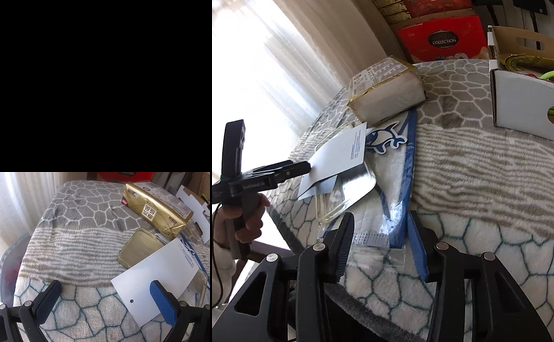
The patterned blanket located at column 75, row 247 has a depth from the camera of 0.142 m.
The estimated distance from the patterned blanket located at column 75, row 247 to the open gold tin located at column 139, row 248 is 0.092 m.
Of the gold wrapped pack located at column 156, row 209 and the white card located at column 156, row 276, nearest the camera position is the white card.
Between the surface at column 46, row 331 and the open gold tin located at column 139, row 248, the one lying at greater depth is the open gold tin located at column 139, row 248.
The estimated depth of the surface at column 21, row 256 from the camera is 0.334 m.
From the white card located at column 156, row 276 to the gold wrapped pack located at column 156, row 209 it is 0.110 m.
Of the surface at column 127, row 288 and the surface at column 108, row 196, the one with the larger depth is the surface at column 108, row 196.
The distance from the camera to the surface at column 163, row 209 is 0.140 m.
